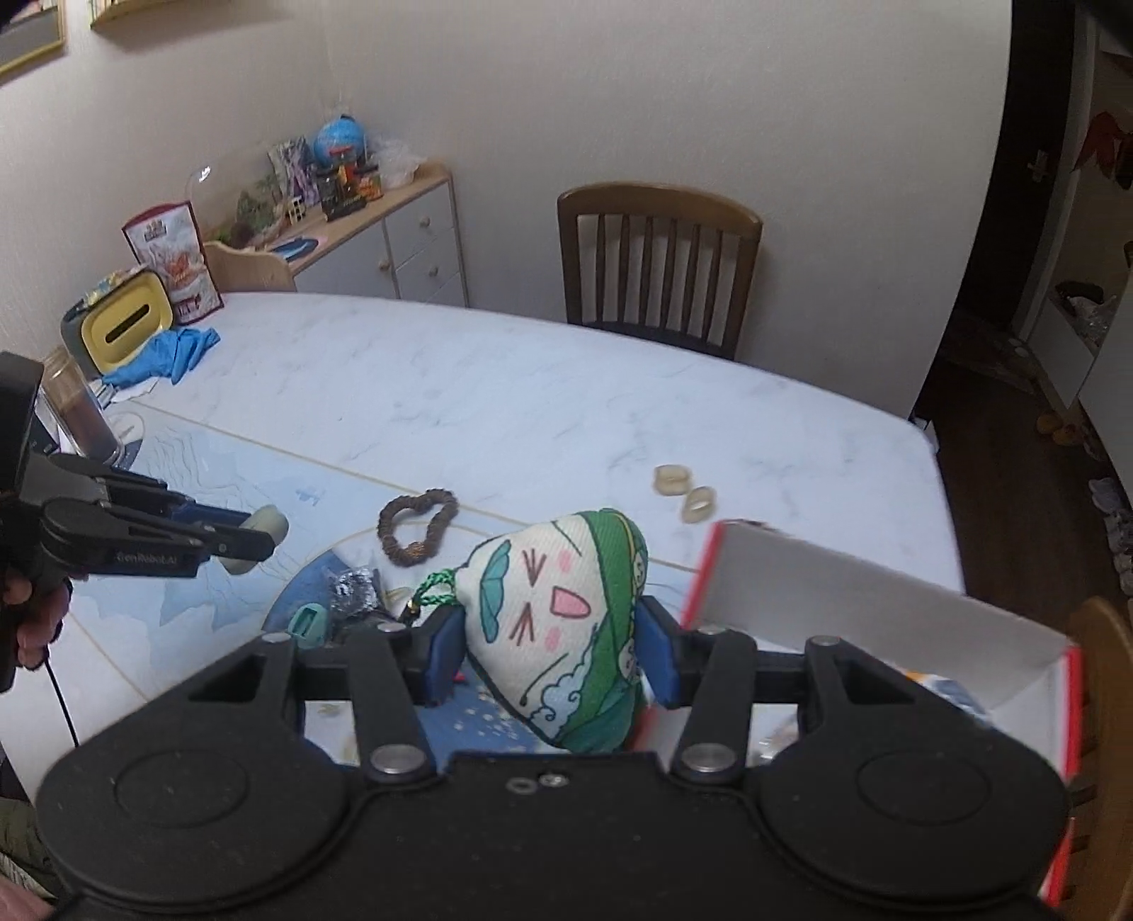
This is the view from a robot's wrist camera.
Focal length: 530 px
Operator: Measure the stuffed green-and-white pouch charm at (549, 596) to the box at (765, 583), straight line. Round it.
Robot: roughly 23 centimetres
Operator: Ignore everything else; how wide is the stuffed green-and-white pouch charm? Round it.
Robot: roughly 5 centimetres
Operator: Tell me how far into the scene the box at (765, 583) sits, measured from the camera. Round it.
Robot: roughly 31 centimetres
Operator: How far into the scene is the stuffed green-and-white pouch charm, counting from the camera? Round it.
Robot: roughly 13 centimetres
